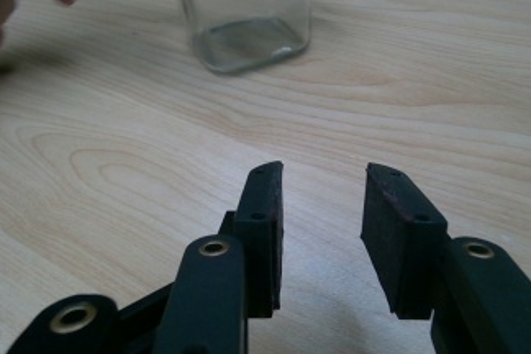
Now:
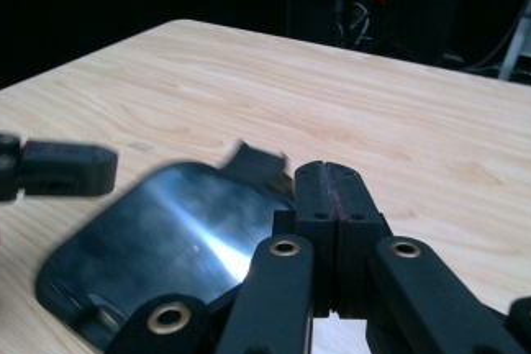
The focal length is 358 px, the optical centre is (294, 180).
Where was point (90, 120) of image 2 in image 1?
out of view
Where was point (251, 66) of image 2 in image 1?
out of view
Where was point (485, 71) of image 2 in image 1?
out of view
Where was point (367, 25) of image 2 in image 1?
out of view
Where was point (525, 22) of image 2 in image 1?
out of view
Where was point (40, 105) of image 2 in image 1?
out of view
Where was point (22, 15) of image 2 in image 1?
out of view
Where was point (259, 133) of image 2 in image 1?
out of view
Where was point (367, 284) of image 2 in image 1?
on the gripper
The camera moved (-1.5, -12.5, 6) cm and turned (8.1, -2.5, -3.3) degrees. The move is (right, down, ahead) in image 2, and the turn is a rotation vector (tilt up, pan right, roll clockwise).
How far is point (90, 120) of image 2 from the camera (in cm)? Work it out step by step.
In image 1: out of view, so can't triangulate
Estimated depth ≈ 34.6 cm
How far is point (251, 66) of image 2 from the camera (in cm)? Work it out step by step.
In image 1: out of view, so can't triangulate
Estimated depth ≈ 42.3 cm
